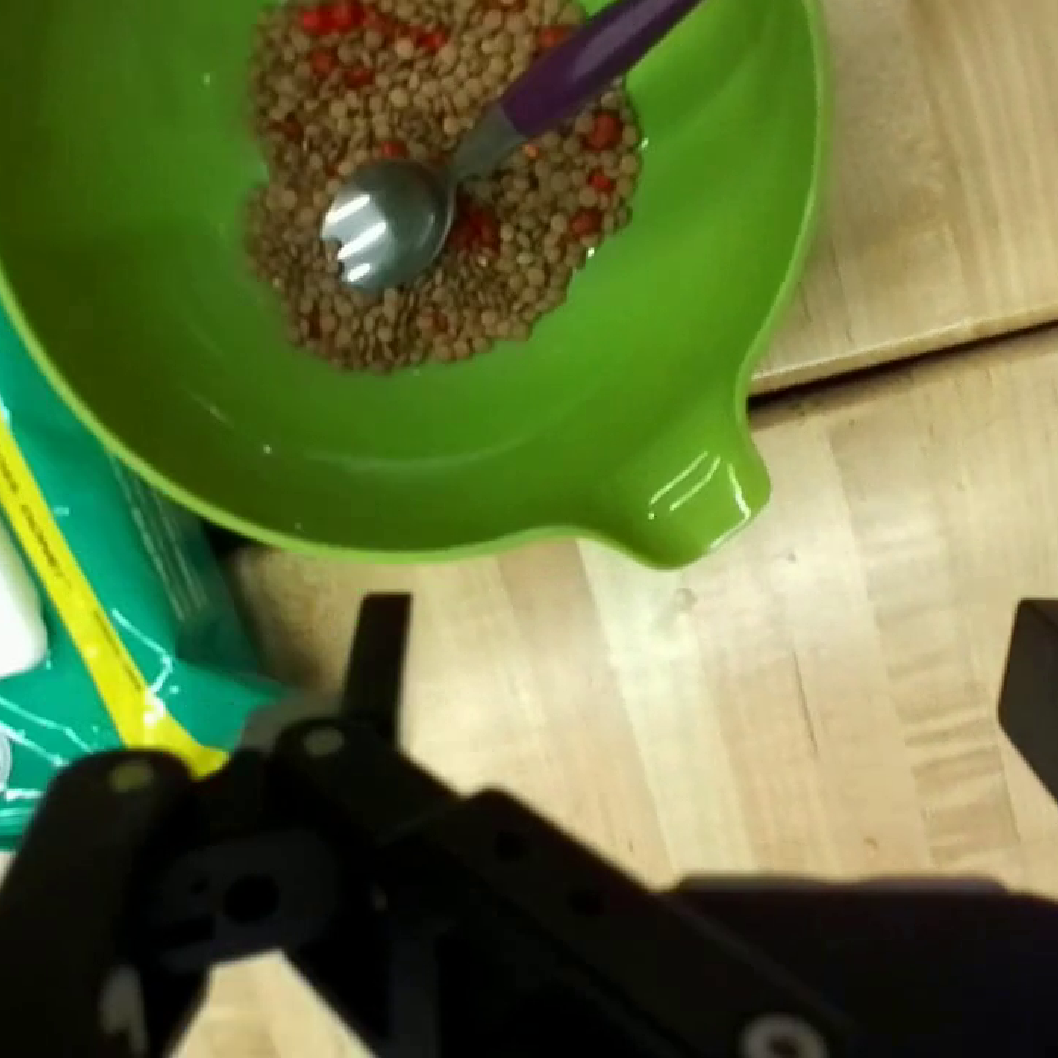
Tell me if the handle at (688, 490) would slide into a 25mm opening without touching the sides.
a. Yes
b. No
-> b
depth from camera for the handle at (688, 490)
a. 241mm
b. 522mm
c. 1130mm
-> a
